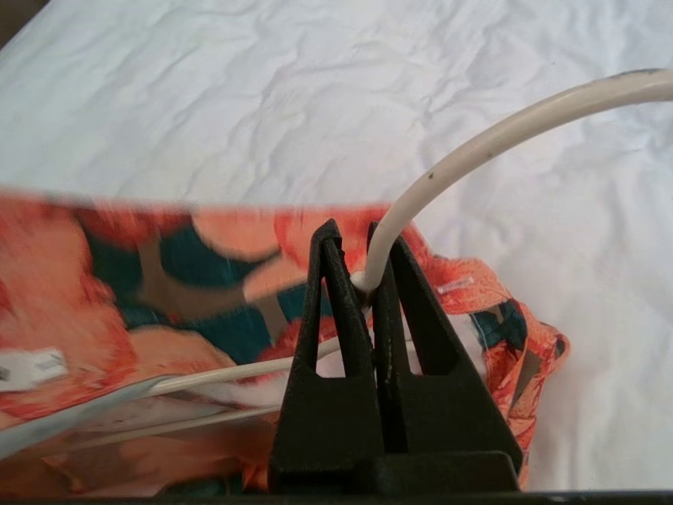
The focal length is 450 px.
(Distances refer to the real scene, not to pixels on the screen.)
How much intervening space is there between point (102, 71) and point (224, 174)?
235mm

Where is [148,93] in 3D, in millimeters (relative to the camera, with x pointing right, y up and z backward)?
(-224, 188, -526)

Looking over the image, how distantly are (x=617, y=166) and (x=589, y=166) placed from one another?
0.071 ft

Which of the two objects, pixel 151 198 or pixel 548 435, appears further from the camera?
pixel 151 198

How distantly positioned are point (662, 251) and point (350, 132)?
297 mm

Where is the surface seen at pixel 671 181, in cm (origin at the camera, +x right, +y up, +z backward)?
(28.1, 6.0, -38.1)

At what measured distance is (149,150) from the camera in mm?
491

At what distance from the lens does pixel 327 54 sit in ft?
1.665

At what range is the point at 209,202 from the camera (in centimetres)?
45.7

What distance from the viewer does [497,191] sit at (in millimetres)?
417

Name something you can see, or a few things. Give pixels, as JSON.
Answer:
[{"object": "hanger", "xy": [505, 129]}]

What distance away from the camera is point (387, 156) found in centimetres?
45.4

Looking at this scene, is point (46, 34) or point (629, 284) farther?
point (46, 34)

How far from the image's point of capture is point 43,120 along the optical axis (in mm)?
516

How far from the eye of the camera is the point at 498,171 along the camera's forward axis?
1.389 feet

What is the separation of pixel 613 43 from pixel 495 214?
21.4 cm

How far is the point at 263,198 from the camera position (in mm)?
451

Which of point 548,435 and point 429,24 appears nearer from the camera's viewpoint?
point 548,435
